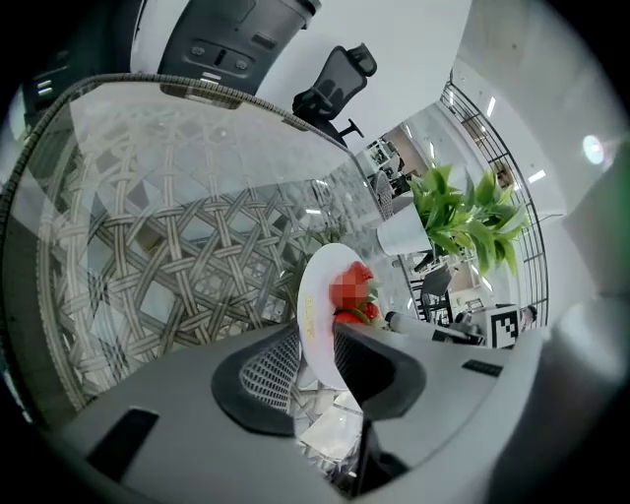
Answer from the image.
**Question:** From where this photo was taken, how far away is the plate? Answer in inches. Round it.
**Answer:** ~5 inches

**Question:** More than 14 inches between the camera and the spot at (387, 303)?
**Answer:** no

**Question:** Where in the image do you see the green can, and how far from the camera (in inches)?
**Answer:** green can not found

